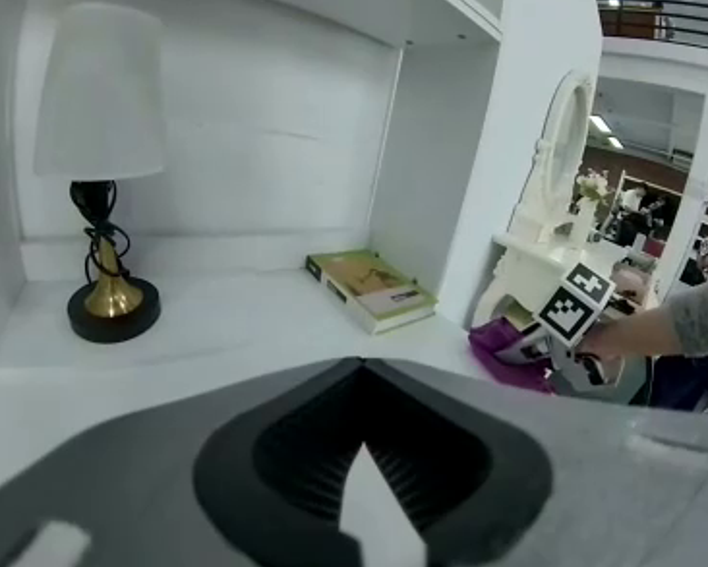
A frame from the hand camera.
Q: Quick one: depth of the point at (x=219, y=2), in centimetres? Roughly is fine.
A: approx. 29 cm
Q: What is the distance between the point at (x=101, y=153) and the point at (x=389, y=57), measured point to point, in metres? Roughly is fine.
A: approx. 0.56 m
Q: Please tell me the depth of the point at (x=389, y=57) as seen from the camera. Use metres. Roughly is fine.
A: approx. 0.49 m
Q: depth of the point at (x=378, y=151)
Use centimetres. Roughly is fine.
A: approx. 61 cm
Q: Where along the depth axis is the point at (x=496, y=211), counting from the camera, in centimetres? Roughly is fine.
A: approx. 107 cm
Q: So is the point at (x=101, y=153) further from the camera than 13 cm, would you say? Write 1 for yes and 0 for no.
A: 1
